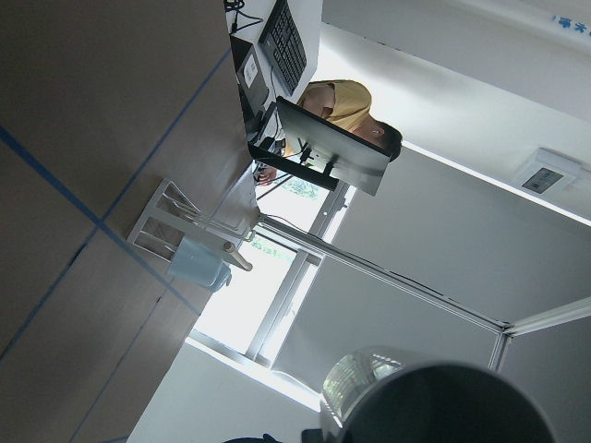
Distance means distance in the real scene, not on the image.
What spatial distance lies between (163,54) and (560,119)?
2.186m

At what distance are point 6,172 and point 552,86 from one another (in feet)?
7.888

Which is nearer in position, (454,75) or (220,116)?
(220,116)

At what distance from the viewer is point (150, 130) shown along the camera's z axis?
678 mm

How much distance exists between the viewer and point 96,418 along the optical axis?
97.4cm

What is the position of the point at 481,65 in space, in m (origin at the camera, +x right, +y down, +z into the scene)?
(0.952, -0.811, 2.200)

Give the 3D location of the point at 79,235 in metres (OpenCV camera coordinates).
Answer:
(-0.314, 0.017, 0.623)

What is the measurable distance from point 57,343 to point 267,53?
2.954ft

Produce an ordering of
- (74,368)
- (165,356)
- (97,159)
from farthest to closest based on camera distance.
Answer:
(165,356) → (74,368) → (97,159)

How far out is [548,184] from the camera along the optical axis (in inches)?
99.59

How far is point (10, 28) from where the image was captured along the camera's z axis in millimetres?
393

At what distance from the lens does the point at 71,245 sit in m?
0.614

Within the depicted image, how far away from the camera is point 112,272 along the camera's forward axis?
0.755 m

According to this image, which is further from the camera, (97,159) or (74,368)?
(74,368)

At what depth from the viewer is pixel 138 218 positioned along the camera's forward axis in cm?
75.8

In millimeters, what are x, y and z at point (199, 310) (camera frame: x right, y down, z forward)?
(-305, 275, 1363)

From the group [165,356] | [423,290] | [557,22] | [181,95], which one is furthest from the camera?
[557,22]

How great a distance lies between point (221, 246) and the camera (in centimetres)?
73.3

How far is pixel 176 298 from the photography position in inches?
44.12

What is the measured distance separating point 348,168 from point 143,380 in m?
0.829

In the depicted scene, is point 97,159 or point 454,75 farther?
point 454,75

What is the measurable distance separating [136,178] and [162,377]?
31.95 inches

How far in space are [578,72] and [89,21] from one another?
2.414 meters
